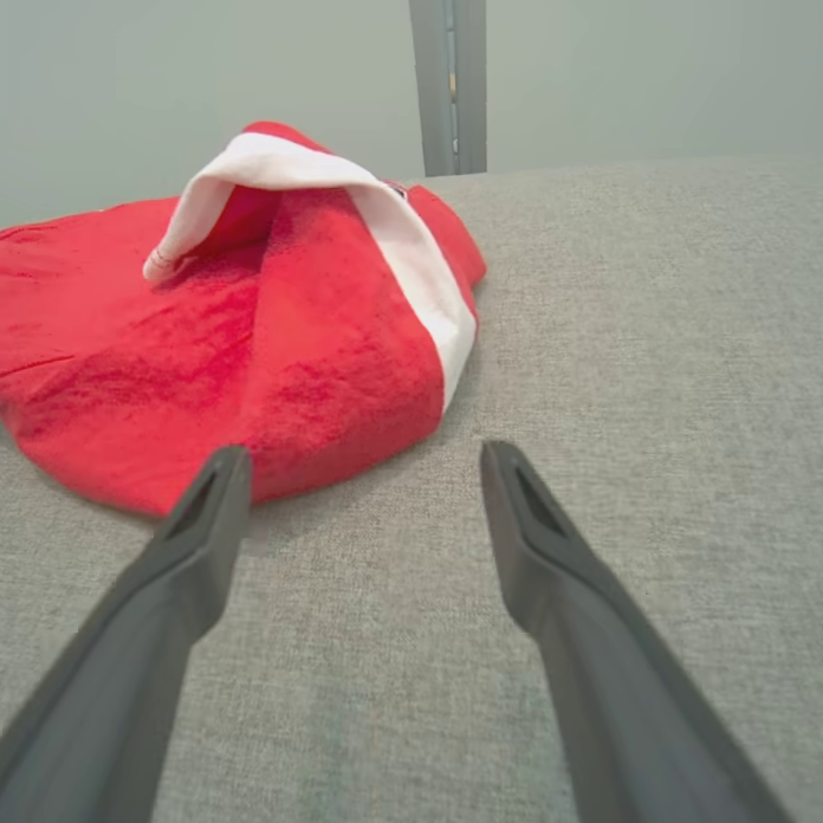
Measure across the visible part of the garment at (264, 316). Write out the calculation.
Physical size ≈ 19.8 cm
Edge pixels: (6, 427), (467, 230)
Size in the image = √((467 - 6)² + (427 - 230)²) = 501 px
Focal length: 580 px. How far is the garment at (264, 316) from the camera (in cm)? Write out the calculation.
Depth = focal length · physical size / size in the image = 580 · 19.8 / 501 = 22.9 cm
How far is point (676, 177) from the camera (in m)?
0.33
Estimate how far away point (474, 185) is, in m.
0.36
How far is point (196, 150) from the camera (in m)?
0.72
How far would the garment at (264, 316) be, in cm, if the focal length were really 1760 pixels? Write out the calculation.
Depth = focal length · physical size / size in the image = 1760 · 19.8 / 501 = 69.6 cm
